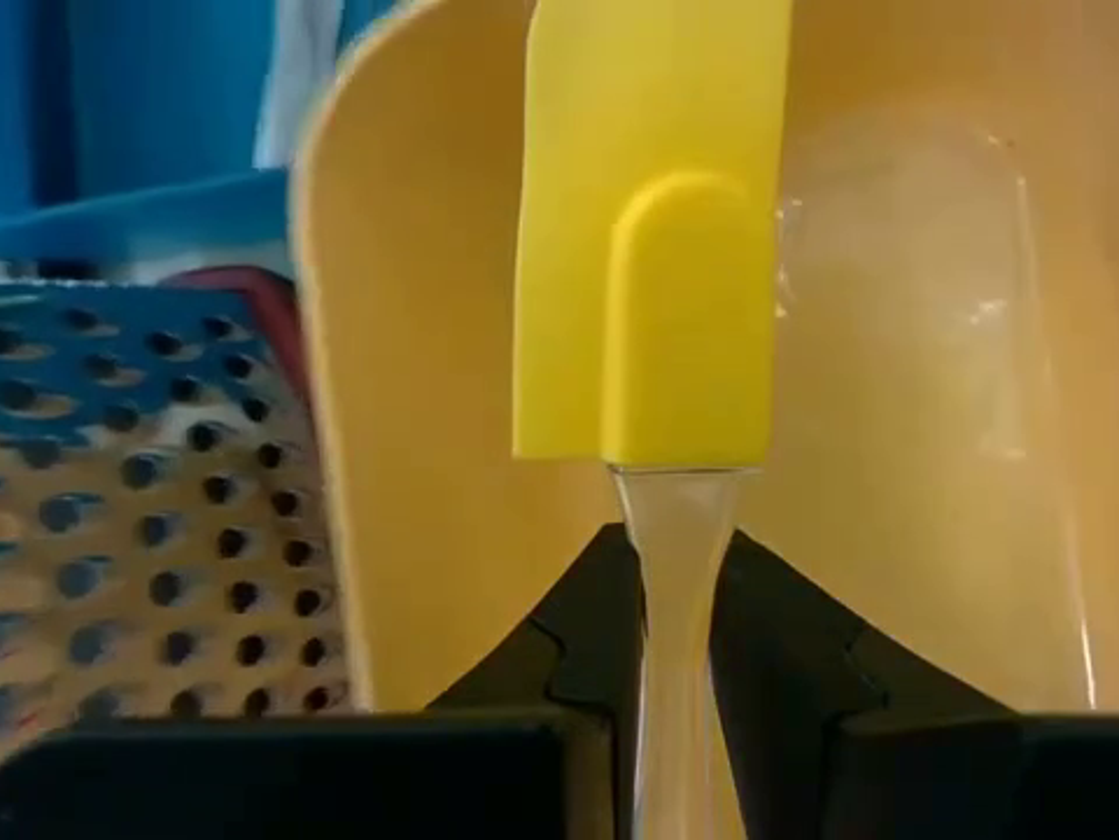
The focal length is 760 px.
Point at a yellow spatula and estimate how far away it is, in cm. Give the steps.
Position in the image: (656, 71)
Edge pixels: (521, 223), (773, 236)
Size in the image = sqrt((773 - 521)**2 + (236 - 223)**2) = 252 px
Actual size ~ 2.8 cm
Distance = focal length * actual size / size in the image = 760 * 2.8 / 252 = 8.4 cm
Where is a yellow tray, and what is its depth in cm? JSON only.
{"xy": [982, 491], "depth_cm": 16.6}
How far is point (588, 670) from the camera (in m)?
0.07
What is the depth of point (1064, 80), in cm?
12.7
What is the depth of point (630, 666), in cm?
6.9
